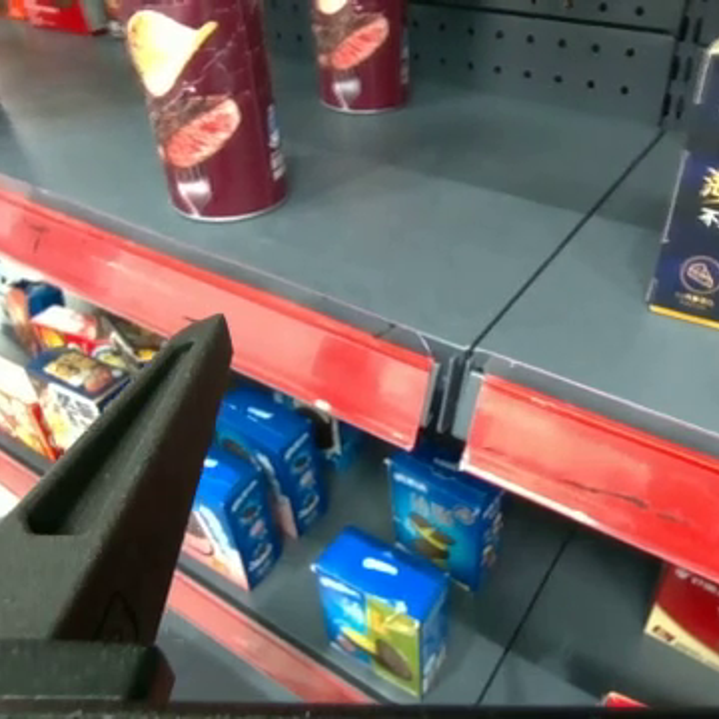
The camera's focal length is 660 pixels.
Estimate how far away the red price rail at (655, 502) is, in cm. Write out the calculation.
Real size ≈ 4.3 cm
Endpoints: (635, 546), (682, 444)
Apparent size = sqrt((682 - 635)^2 + (546 - 444)^2) = 112 px
Depth = focal length * real size / apparent size = 660 * 4.3 / 112 = 25.3 cm
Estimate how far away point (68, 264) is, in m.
0.377
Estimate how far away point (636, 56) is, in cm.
45.4
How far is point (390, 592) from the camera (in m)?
0.509
